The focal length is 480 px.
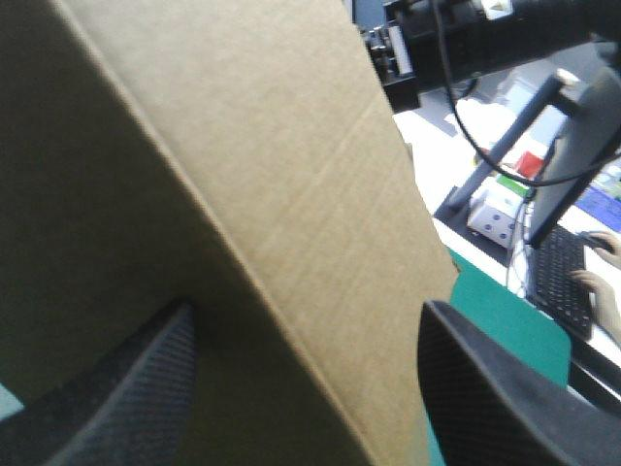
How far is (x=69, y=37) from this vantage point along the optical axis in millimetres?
94

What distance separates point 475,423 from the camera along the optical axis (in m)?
0.086

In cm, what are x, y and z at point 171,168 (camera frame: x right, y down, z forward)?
(-2.9, -0.9, 10.3)

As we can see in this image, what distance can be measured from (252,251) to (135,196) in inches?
1.16

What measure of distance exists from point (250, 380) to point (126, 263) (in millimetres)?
44

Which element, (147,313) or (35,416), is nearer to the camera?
(35,416)

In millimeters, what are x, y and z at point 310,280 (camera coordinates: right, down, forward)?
(1, 20, 133)

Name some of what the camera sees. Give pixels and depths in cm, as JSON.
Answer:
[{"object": "box", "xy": [244, 194], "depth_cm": 11.9}]

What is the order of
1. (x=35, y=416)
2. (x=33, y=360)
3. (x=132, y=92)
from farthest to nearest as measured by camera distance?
(x=33, y=360) → (x=132, y=92) → (x=35, y=416)

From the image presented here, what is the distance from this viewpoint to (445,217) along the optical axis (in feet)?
3.001

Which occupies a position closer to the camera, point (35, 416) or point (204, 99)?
point (35, 416)

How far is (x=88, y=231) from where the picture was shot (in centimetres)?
11.6

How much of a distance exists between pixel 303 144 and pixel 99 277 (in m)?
0.071

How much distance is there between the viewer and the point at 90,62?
0.311ft

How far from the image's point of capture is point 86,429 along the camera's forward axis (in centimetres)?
6.6

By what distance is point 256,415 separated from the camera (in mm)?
132

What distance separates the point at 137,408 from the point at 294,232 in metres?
0.063

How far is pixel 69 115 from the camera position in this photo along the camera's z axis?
0.335 feet
